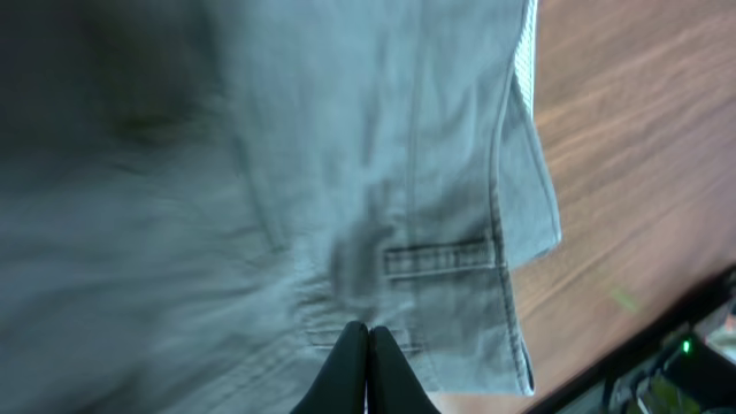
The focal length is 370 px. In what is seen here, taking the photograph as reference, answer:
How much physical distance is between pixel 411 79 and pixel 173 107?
3.76 inches

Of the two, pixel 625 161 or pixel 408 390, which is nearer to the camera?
pixel 408 390

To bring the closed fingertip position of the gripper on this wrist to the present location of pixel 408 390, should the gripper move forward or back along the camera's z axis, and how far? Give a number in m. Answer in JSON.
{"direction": "back", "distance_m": 0.034}

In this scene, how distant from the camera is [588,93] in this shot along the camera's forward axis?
217mm

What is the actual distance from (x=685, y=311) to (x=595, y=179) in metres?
0.36

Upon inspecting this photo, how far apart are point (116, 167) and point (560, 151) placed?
0.23 metres

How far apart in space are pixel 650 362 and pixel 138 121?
0.55 metres

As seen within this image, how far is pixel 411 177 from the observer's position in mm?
185

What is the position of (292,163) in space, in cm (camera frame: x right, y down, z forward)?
(-3.3, -1.9, 16.1)

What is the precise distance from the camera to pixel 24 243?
132 millimetres

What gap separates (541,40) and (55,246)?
22.9cm

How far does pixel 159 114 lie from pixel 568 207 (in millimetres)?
256

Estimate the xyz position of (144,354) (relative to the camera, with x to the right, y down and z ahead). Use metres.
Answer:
(-0.107, 0.069, 0.175)

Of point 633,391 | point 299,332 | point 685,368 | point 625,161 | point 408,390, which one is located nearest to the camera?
point 408,390

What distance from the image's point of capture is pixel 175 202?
5.82 inches

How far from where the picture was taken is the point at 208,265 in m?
0.17

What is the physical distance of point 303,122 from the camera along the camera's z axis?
0.15 m

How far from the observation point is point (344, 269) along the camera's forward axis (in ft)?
0.65

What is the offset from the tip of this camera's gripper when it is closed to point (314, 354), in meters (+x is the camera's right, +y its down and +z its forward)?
(-0.031, 0.051, 0.121)

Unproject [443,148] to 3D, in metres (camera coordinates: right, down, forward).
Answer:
(0.036, -0.029, 0.184)

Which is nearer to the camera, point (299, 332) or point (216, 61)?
point (216, 61)

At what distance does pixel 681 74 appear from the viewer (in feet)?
0.81

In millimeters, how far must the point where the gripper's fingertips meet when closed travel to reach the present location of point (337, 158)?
93

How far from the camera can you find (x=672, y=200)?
327 mm

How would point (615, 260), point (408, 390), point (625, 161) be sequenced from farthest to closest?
1. point (615, 260)
2. point (625, 161)
3. point (408, 390)

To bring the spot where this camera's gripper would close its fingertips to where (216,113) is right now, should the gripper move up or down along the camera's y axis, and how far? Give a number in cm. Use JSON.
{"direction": "up", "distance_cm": 6.9}
